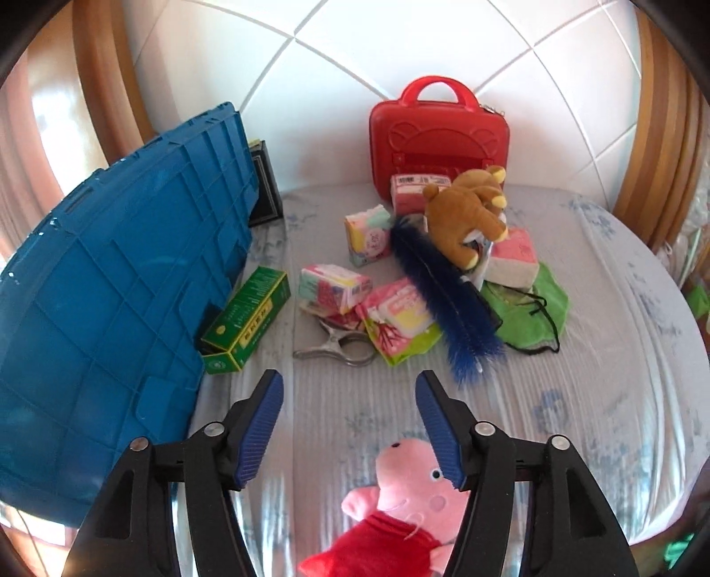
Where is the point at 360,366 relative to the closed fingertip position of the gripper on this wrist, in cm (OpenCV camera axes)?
(1.3, 4.7, 21.9)

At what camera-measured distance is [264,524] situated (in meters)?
0.217

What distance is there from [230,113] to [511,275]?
518mm

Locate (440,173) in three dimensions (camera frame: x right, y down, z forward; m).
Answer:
(0.184, -0.263, 0.491)

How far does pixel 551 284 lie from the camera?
0.385 meters

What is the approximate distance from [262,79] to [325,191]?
13.97 inches

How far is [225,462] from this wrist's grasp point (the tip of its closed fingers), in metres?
0.077

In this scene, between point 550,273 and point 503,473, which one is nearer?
point 503,473

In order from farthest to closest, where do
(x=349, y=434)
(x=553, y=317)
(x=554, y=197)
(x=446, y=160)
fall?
(x=554, y=197) → (x=446, y=160) → (x=553, y=317) → (x=349, y=434)

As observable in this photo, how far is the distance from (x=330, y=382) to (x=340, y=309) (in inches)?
3.81

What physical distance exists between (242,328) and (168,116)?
68.9 cm

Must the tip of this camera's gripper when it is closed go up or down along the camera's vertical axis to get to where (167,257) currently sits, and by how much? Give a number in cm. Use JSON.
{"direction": "up", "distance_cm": 8.2}

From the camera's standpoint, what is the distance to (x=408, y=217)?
46.7cm

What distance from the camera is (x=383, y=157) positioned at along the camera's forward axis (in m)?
0.502

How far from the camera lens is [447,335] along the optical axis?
0.300 m

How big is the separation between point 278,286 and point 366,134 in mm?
472

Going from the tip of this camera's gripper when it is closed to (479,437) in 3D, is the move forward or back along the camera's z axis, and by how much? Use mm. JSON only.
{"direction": "back", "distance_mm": 63}

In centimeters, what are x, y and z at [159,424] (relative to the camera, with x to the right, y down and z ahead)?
(-18.2, 11.6, 19.4)

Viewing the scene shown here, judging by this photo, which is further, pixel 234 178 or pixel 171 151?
pixel 234 178

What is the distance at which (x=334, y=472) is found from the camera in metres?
0.262

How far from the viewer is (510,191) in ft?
2.035

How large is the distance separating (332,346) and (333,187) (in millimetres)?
504

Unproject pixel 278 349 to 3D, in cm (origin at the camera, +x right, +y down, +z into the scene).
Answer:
(-10.1, 6.6, 37.4)

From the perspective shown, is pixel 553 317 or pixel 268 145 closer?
pixel 553 317

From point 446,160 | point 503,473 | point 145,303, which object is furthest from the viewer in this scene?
point 446,160

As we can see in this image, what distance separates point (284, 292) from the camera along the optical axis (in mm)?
419

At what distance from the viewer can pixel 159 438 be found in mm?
191
